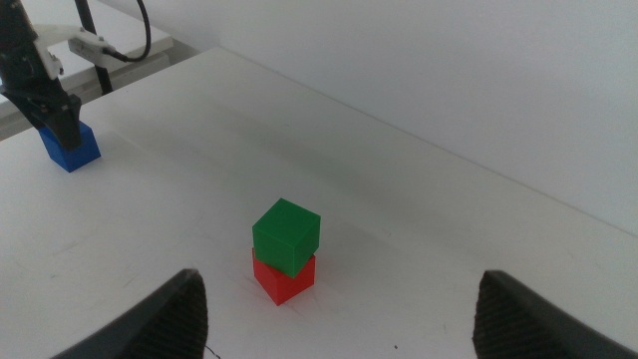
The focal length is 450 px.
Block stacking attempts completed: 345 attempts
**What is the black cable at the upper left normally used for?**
Carrying power or signals

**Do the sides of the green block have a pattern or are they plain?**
The sides of the green block are plain, with no visible pattern.

**Estimate the distance between the camera and the point at <32, 90>.**
approximately 0.54 m

**please estimate depth for the point at <198, 34>**
approximately 0.98 m

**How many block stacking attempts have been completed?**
345 block stacking attempts have been completed.

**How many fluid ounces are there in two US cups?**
There are 16 US fluid ounces in two US cups.

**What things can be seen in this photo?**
The photo shows a green block, a red block, a blue block, a pale surface, a black mechanical device with a cable, and two dark gripper fingers at the bottom edge.

**Verify: the green cube at <286, 234> has smaller depth from the camera than the point at <386, 99>.**
yes

